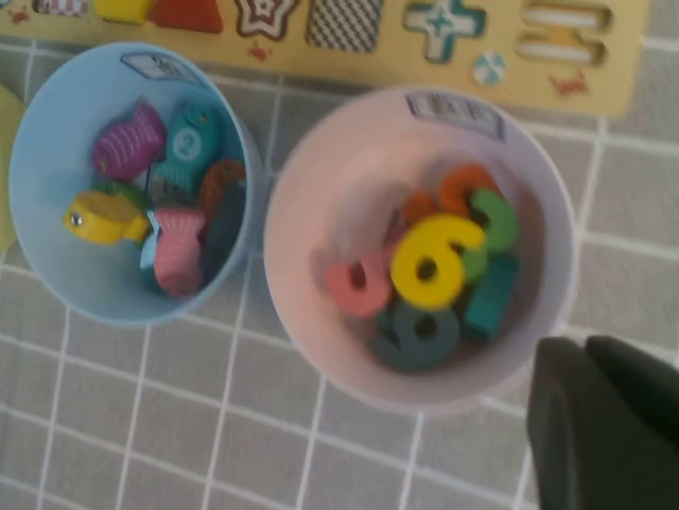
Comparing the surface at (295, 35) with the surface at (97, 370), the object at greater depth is the surface at (97, 370).
